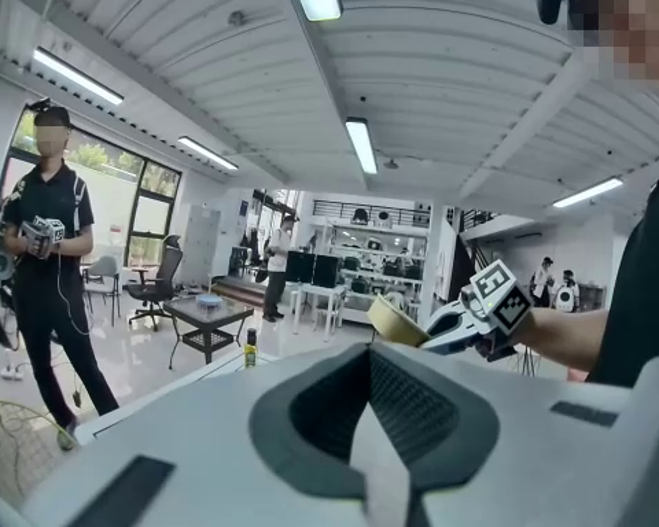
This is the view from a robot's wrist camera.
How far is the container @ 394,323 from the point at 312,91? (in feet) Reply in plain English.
The distance is about 7.5 feet.
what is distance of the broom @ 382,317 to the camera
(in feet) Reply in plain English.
I don't see any broom in this image.
